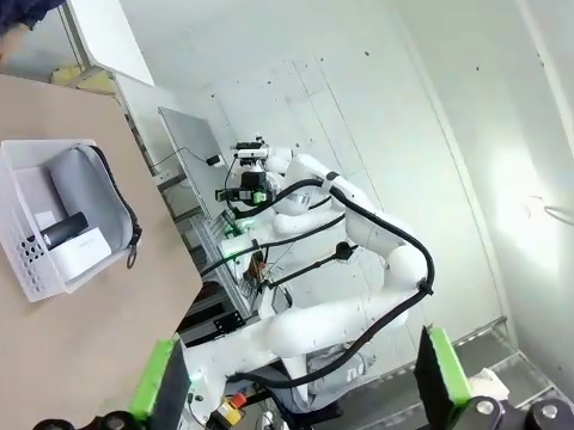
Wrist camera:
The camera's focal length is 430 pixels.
### Tell me which of point (460, 12) and point (344, 172) is more distant from the lens.
point (344, 172)

### Depth of point (292, 265) from the viewer (feet)? Leave out the unit.
10.5

### I wonder if point (481, 154) is further away from the camera than point (258, 315). (Y/N)
Y

### What is the Euclidean distance between point (452, 143) and point (344, 172) (feet)? Leave out the unit.
2.9

### How much is the distance from point (361, 166) to point (292, 265) (feet)? Leave out the unit.
2.9

### Depth to point (361, 166), please. Report lengths in feet. Leave out the unit.
10.3

### How far is point (481, 154) from point (460, 12) (feet)? Leave out the unit.
3.4

### Distance from camera to point (452, 143): does it exceed 7 ft? (Y/N)
Y

